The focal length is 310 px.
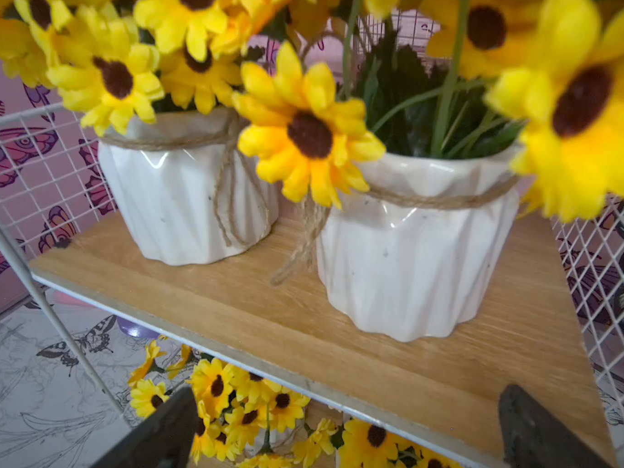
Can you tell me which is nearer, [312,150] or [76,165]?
[312,150]

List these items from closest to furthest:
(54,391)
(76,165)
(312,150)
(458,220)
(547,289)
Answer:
(312,150)
(458,220)
(547,289)
(54,391)
(76,165)

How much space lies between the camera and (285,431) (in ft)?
0.772

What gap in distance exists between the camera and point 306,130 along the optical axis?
76mm

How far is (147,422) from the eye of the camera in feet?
0.276

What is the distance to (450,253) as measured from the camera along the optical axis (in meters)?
0.107

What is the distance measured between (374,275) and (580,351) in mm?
99

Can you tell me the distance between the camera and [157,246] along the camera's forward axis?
0.586 feet

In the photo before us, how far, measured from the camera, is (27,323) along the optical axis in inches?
19.09

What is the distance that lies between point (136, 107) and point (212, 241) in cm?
7.8

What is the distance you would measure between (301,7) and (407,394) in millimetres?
128

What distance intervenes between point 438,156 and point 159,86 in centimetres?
9.5

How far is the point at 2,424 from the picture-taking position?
1.240ft

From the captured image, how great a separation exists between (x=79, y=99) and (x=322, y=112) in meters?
0.093

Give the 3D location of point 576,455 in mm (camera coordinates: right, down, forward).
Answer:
(58, 45, 61)

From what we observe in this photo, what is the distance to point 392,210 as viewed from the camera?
0.104 meters

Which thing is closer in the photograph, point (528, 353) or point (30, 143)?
point (528, 353)

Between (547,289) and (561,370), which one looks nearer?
(561,370)

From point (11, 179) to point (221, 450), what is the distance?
56.1 centimetres

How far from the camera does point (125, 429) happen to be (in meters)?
0.364

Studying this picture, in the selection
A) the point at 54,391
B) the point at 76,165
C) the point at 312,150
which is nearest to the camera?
the point at 312,150

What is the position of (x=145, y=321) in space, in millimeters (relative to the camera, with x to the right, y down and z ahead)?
(-82, 40, 165)

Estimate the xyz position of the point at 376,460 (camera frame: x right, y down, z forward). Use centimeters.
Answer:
(3.9, 12.7, 18.3)
